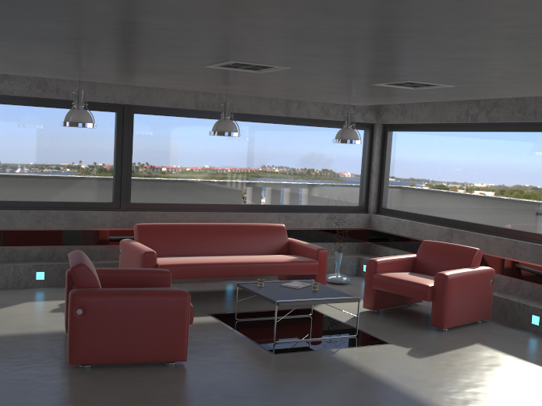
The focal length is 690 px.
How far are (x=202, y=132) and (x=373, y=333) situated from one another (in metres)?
4.18

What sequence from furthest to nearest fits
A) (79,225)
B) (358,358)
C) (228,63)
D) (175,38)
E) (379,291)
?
(79,225) → (379,291) → (358,358) → (228,63) → (175,38)

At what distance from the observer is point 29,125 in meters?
9.03

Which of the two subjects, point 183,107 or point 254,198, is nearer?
point 183,107

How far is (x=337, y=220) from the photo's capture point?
11.3 meters

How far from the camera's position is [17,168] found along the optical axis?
902 cm

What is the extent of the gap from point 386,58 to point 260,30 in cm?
131

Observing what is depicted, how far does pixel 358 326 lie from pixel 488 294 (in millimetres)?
1732

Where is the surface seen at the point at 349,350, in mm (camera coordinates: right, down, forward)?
(782, 1469, 6911)

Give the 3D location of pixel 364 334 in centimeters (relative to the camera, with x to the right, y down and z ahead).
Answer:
(101, 143, 756)

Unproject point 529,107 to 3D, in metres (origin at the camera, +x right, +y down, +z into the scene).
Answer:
(3.19, -1.18, 8.79)

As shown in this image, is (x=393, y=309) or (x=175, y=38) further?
(x=393, y=309)

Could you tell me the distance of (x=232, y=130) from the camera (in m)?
8.39

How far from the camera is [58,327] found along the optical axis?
7.00m

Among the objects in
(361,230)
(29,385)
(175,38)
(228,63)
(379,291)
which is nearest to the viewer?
(175,38)

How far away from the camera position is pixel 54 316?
7.42m

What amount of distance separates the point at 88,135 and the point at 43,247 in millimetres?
1652

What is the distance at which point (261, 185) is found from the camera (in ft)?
35.3

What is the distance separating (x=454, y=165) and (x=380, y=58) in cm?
546

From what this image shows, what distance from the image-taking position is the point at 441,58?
4.89 metres

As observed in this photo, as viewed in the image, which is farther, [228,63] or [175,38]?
[228,63]

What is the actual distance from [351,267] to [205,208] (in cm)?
260

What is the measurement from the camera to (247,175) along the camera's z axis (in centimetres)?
1063
